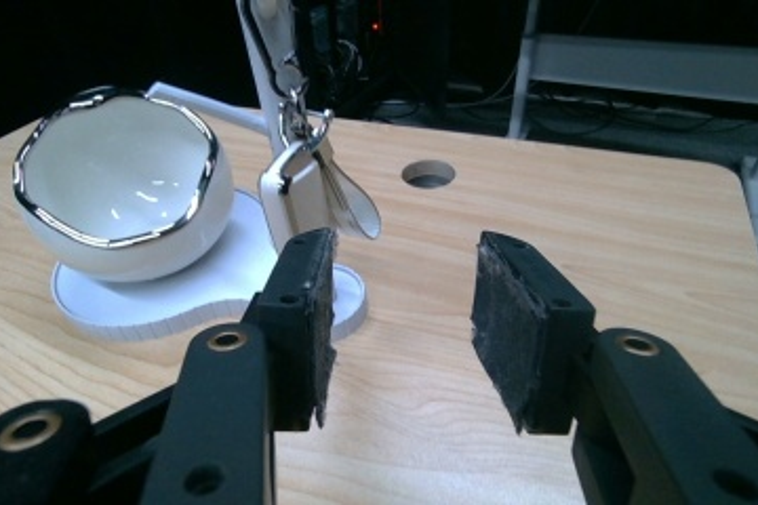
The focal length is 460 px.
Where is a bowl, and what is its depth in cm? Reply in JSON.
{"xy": [121, 173], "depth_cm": 34.4}
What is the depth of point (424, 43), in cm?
160.4
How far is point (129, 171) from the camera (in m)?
0.35
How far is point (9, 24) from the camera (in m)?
1.08
